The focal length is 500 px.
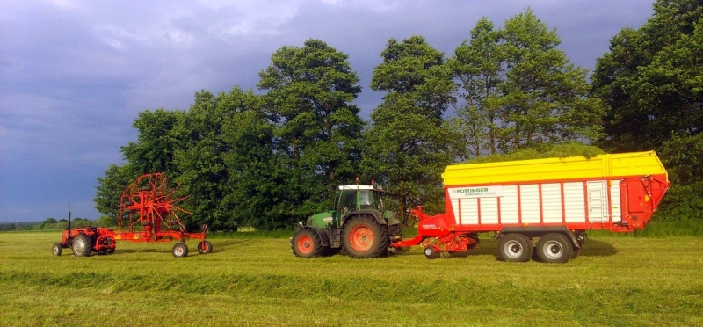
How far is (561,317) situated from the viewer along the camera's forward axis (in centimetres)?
662

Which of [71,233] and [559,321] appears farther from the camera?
[71,233]

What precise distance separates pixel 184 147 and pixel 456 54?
19392 mm

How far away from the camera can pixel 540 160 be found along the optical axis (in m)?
12.8

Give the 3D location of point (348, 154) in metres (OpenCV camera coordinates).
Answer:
(-0.19, -0.56, 30.48)

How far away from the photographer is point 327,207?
2973 cm

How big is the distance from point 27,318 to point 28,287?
3.20 meters

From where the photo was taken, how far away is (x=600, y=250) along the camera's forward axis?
14883 millimetres

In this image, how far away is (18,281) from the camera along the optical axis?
10.6 meters

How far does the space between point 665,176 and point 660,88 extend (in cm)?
1363

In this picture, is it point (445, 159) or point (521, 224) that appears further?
point (445, 159)

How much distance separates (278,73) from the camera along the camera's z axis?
3359 centimetres

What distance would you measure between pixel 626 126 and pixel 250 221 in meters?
22.3

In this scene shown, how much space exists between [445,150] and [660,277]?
18.4 metres

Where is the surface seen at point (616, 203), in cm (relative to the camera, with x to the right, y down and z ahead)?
(641, 97, 1204)

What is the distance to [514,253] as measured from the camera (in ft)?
42.0

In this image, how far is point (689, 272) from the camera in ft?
33.7

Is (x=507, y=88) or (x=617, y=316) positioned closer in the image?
(x=617, y=316)

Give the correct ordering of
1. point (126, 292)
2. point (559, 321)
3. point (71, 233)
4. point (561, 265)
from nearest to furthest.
1. point (559, 321)
2. point (126, 292)
3. point (561, 265)
4. point (71, 233)

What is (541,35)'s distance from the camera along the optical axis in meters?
26.9

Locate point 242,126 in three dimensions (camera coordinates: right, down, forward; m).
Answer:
(-6.77, -2.31, 30.81)

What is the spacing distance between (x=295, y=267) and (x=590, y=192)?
297 inches

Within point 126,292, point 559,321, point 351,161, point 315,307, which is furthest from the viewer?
point 351,161
